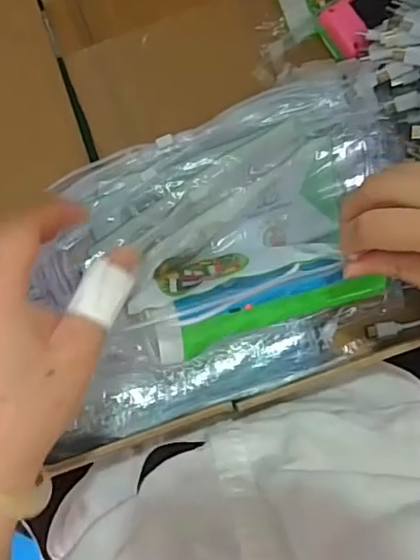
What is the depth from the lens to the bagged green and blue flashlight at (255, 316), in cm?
34.0
